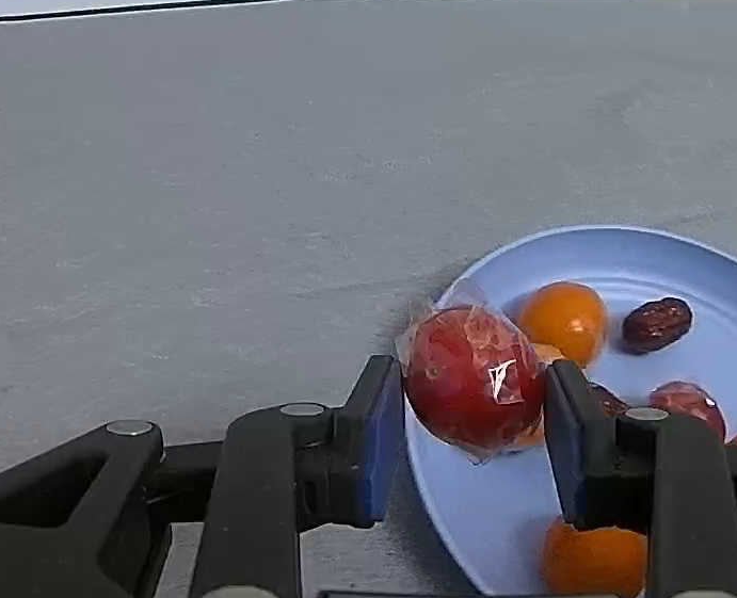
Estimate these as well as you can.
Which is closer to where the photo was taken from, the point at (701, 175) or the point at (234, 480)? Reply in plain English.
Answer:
The point at (234, 480) is in front.
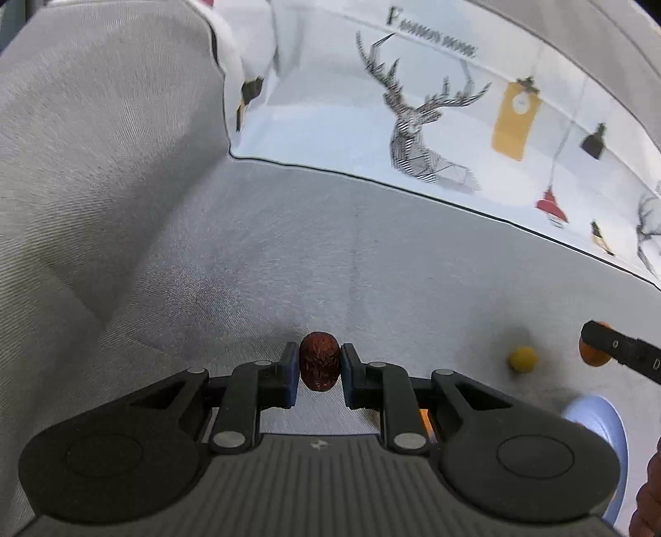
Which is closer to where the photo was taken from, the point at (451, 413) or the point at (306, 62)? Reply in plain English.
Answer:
The point at (451, 413) is in front.
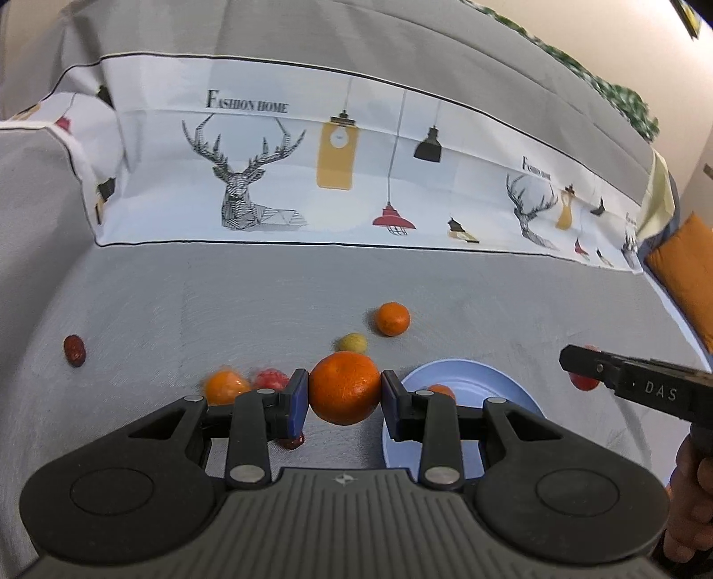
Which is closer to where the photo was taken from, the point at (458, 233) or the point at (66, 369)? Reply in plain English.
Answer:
The point at (66, 369) is in front.
